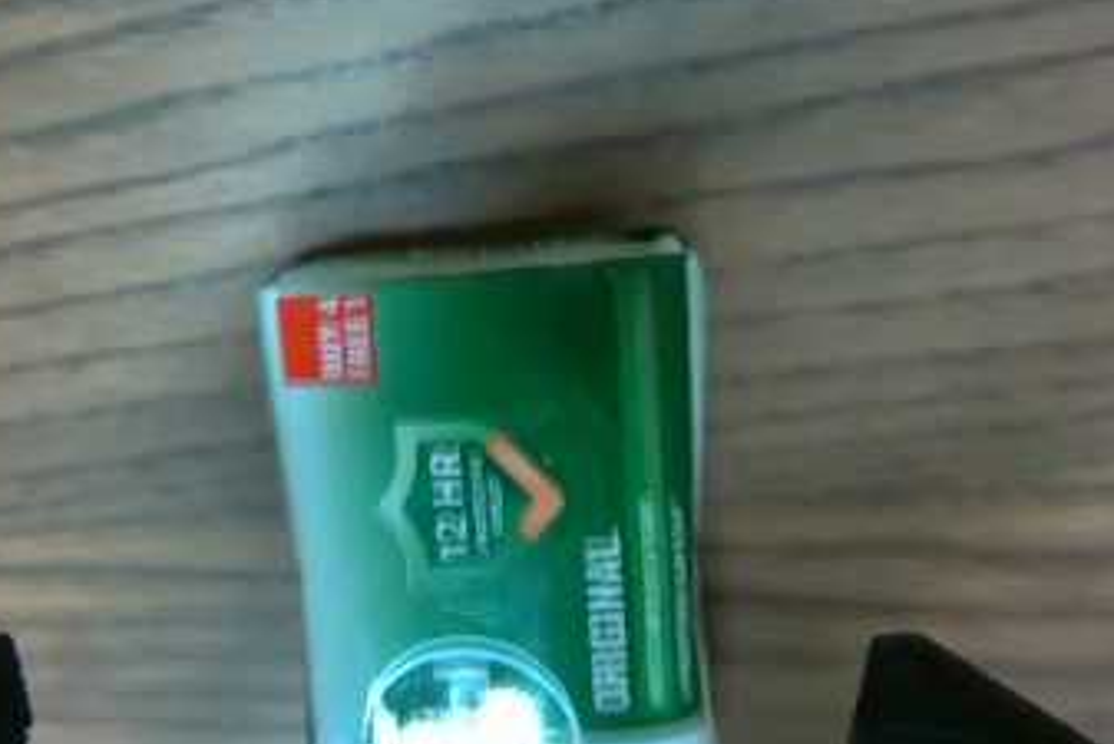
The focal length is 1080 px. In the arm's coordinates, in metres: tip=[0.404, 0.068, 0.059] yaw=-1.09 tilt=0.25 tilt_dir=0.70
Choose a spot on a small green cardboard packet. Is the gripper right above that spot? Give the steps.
Small green cardboard packet: at (487, 372)
Spot straight below the gripper: (441, 527)
Error right in the picture ~ 0.005 m
Error up in the picture ~ 0.020 m
Picture right, in the arm's axes = (cos(yaw), sin(yaw)) = (cos(-1.09), sin(-1.09)) = (0.462, -0.887)
Picture up, in the arm's axes = (-sin(yaw), cos(yaw)) = (0.887, 0.462)
Move = error right * picture right + error up * picture up = 0.005 * (0.462, -0.887) + 0.020 * (0.887, 0.462) = (0.020, 0.005) m
Goal = tip + move = (0.404, 0.068) + (0.020, 0.005) = (0.424, 0.073) m
Length of the move = sqrt(0.020**2 + 0.005**2) = 0.021 m
Lined up (within 0.02 m)? 0.021 >= 0.02, so no
